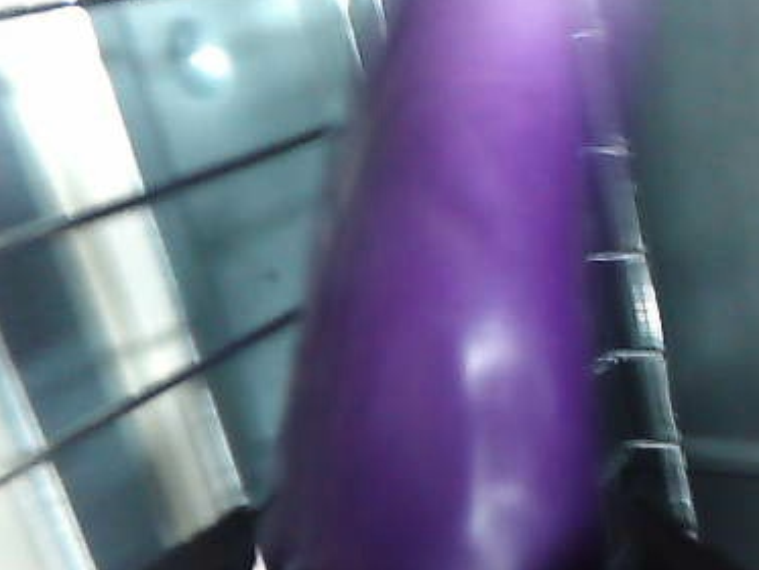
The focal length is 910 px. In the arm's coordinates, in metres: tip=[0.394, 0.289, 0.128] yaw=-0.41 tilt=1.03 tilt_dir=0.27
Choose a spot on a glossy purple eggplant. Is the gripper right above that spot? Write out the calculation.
Glossy purple eggplant: at (450, 420)
Going straight down, the gripper lands at: (41, 516)
Gap right in the picture ≈ -0.027 m, ignoring height (the point only appears right of the landing spot because of the viewpoint)
Gap up in the picture ≈ 0.012 m
Picture right, in the arm's axes = (cos(yaw), sin(yaw)) = (cos(-0.41), sin(-0.41)) = (0.917, -0.399)
Picture up, in the arm's axes = (-sin(yaw), cos(yaw)) = (0.399, 0.917)
Move = gap right · picture right + gap up · picture up = -0.027 · (0.917, -0.399) + 0.012 · (0.399, 0.917) = (-0.020, 0.022) m
New position = tip + move = (0.394, 0.289) + (-0.020, 0.022) = (0.374, 0.311) m
Length of the move = √((-0.020)² + 0.022²) = 0.030 m
Lined up (within 0.02 m)? 0.030 ≥ 0.02, so no
